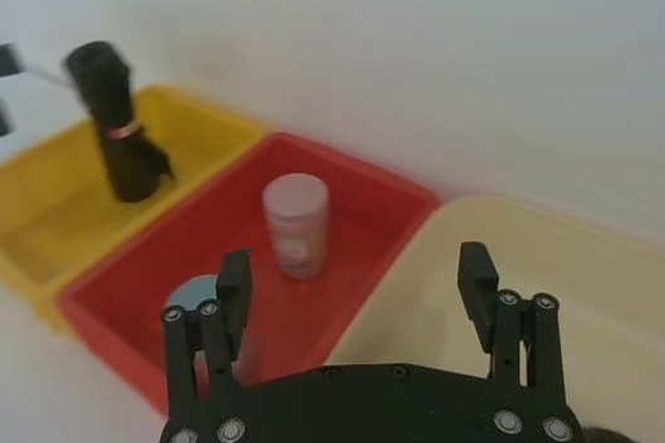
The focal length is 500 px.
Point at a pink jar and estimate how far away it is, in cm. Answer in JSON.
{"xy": [295, 198], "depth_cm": 38.8}
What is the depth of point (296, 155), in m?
0.471
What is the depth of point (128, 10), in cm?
55.0
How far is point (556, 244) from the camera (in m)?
0.379
